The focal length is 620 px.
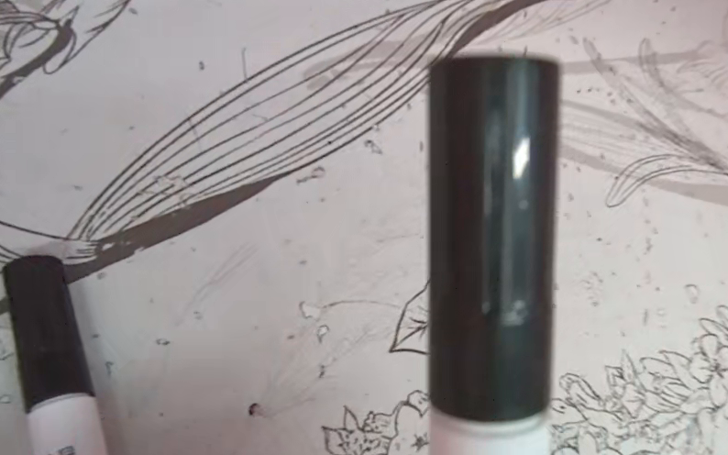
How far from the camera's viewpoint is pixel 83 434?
0.152 m

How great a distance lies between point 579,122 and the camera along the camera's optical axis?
0.229 m

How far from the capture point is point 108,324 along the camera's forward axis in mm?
175

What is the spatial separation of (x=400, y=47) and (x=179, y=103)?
7.6 centimetres

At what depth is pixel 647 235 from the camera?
213 mm

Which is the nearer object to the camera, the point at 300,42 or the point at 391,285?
the point at 391,285

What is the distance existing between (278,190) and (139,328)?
5.3 cm

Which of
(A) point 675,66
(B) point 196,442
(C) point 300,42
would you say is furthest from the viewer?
(A) point 675,66

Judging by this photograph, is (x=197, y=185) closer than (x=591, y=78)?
Yes

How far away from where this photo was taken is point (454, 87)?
0.056m

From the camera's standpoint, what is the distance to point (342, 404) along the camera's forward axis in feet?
0.569

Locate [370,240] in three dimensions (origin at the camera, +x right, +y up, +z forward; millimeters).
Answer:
(3, -4, 196)

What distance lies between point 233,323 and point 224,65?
8.1 cm

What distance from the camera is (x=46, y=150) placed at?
0.193m

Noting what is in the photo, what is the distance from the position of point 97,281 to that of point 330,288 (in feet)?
0.196

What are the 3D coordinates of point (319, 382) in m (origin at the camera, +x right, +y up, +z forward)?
(-0.012, -0.041, 0.175)

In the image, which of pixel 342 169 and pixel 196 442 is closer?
pixel 196 442

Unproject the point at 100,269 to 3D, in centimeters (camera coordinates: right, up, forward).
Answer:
(-6.8, -1.1, 18.1)

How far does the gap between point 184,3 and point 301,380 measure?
0.403 feet

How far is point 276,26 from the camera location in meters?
0.224

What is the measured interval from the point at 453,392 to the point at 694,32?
0.264m

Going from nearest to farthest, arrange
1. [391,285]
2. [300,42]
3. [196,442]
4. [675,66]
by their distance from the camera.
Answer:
[196,442]
[391,285]
[300,42]
[675,66]

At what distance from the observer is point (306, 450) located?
0.167 metres
